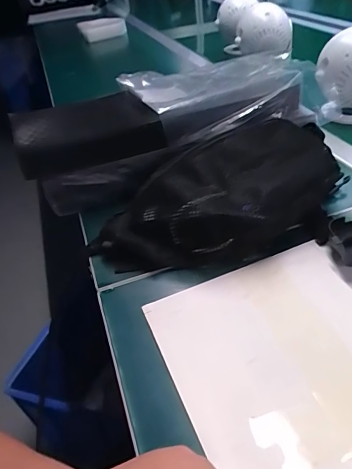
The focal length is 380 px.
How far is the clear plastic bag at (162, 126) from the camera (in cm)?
51.5
